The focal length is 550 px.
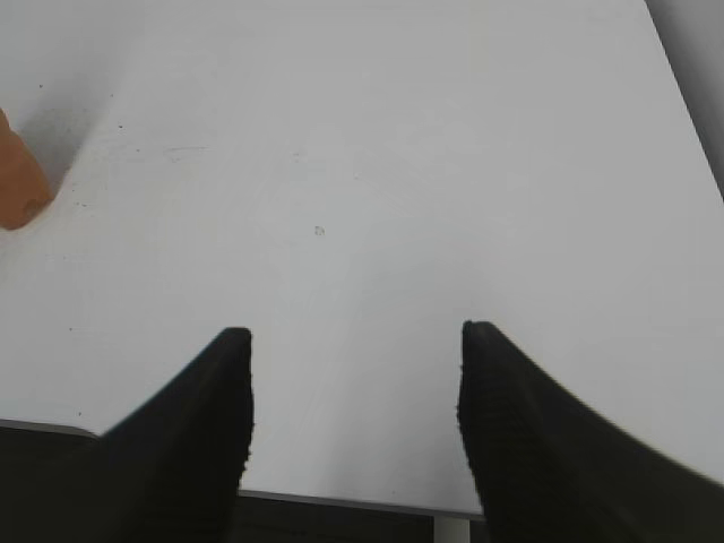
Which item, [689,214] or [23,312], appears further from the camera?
[689,214]

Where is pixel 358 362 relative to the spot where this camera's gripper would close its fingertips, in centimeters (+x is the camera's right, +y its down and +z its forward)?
(-0.3, 4.3, 22.2)

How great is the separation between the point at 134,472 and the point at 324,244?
0.327 m

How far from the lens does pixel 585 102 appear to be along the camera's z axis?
0.489 meters

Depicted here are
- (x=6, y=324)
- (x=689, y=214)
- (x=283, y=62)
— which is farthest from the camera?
(x=283, y=62)

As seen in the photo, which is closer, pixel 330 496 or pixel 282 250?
pixel 330 496

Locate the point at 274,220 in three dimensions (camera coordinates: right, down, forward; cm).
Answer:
(-6.6, -2.3, 40.8)

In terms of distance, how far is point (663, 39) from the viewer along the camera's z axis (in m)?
0.591

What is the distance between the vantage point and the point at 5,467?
30.9cm

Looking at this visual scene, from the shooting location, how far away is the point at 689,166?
0.447 meters

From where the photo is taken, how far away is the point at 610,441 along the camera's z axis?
7.6cm

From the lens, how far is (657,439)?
321mm

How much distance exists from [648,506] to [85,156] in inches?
18.46

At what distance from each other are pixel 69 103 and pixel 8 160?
13.9 centimetres

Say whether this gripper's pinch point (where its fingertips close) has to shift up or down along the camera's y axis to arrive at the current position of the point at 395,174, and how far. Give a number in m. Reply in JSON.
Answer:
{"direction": "up", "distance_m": 0.086}

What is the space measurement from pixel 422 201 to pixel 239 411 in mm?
328

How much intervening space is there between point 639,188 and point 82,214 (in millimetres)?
419

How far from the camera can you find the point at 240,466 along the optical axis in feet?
0.356

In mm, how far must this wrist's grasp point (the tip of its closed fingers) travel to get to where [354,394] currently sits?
219

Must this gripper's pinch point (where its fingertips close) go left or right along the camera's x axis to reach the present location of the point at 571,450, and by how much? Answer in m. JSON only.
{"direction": "right", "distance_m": 0.028}

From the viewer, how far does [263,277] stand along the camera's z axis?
14.87 inches

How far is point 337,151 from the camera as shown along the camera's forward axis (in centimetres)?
45.0

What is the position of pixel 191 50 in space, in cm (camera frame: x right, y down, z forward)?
(-16.2, -18.9, 52.3)

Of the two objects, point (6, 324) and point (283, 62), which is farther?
point (283, 62)

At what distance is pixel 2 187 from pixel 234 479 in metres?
0.346

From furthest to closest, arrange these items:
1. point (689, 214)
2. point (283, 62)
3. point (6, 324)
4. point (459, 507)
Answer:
point (283, 62), point (689, 214), point (6, 324), point (459, 507)

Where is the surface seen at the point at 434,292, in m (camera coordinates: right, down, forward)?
(0.047, 0.027, 0.374)
